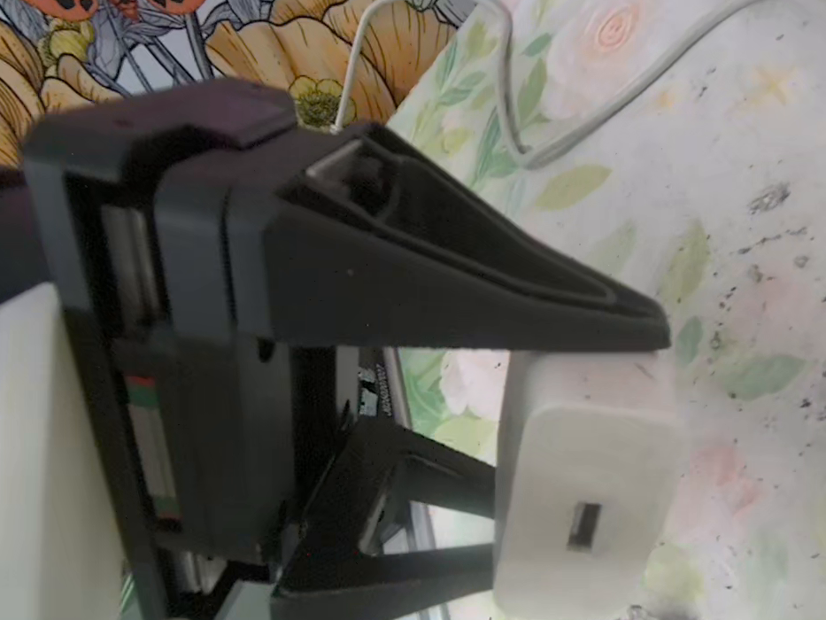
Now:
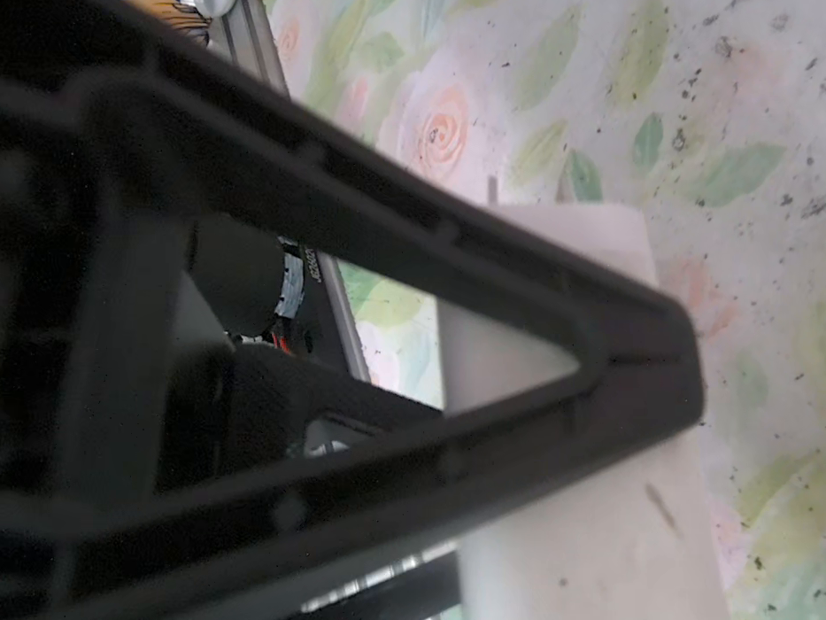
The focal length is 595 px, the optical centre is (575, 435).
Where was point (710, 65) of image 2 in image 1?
[743, 286]
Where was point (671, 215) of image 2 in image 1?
[707, 402]
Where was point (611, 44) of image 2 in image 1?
[661, 255]
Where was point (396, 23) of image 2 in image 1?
hidden
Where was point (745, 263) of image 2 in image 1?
[770, 451]
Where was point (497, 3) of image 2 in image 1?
[567, 208]
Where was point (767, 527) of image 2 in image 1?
out of view
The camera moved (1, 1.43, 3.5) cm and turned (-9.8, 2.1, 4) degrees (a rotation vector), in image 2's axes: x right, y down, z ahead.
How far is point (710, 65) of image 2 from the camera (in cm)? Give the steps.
Same point in image 1: (743, 286)
Lens distortion: small, but non-square pixels can throw off triangulation
Depth: about 21.3 cm
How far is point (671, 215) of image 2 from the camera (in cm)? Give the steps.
Same point in image 1: (707, 402)
Lens distortion: small, but non-square pixels can throw off triangulation
Depth: about 21.7 cm
